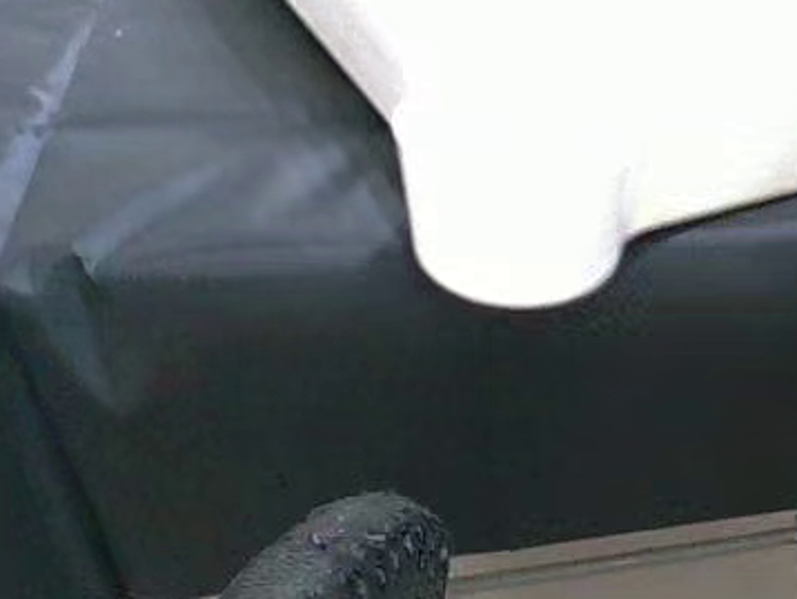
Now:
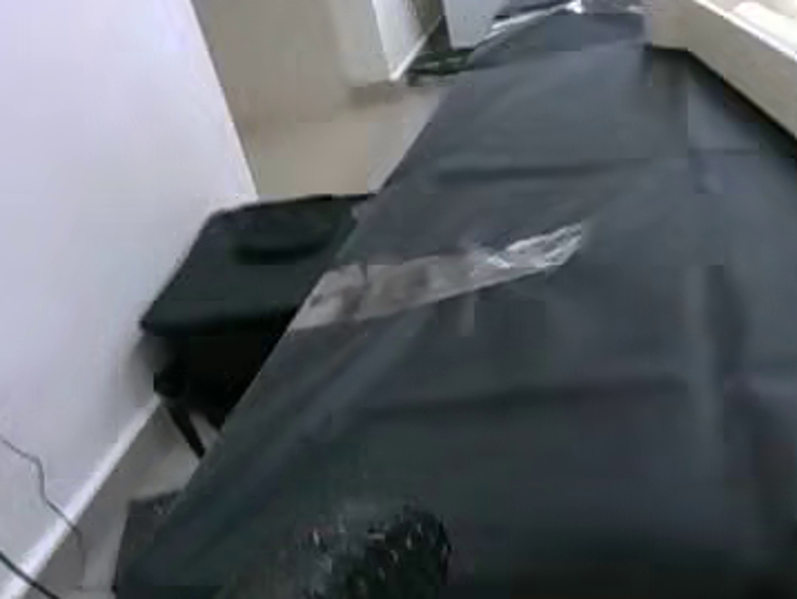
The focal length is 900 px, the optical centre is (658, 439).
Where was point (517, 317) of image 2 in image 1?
out of view
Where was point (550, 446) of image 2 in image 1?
out of view
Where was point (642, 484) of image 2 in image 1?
out of view
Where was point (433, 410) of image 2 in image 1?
out of view
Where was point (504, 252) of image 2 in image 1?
out of view
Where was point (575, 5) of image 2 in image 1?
out of view
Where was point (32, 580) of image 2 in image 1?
out of view
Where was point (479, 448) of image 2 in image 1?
out of view
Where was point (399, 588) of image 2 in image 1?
on the gripper
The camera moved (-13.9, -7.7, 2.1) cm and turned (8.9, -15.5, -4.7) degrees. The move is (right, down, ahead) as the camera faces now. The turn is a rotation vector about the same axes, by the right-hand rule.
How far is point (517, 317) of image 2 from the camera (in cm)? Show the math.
Same point in image 1: out of view, so can't triangulate
Depth ≈ 33.5 cm
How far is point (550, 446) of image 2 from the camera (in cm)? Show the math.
Same point in image 1: out of view, so can't triangulate
Depth ≈ 27.3 cm
